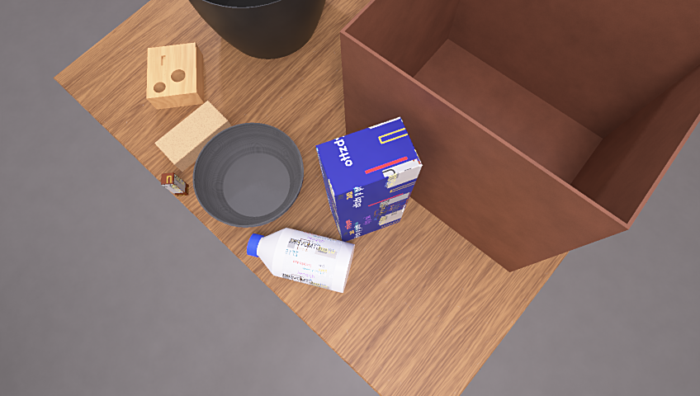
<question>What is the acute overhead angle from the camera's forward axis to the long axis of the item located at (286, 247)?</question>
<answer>73 degrees</answer>
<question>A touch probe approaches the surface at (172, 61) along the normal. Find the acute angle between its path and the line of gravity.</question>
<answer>0 degrees</answer>
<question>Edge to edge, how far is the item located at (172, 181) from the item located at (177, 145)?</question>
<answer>2 cm</answer>
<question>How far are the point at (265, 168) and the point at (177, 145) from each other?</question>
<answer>13 cm</answer>
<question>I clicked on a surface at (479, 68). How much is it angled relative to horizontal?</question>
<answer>0 degrees</answer>
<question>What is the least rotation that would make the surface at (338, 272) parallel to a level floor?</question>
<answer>22 degrees</answer>
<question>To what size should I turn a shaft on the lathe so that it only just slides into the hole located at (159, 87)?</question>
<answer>2 cm</answer>
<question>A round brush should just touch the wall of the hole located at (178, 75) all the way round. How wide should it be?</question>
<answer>2 cm</answer>
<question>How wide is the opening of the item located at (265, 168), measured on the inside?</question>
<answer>15 cm</answer>
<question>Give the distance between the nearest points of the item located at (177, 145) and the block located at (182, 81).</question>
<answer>2 cm</answer>
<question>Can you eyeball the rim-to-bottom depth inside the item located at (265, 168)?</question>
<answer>5 cm</answer>
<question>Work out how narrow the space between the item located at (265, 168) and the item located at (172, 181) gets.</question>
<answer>3 cm</answer>
